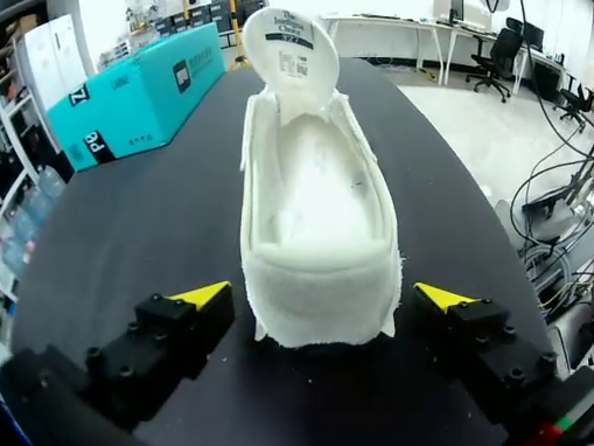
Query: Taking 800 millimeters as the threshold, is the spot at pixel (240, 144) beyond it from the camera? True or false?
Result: false
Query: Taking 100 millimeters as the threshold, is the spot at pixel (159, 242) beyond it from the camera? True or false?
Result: true
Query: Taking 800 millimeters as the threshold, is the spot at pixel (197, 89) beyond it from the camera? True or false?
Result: false
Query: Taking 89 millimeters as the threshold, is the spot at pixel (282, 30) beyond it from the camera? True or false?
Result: true
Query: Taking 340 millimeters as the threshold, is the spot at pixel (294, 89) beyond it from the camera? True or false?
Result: false
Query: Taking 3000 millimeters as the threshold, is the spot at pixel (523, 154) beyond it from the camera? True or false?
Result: false
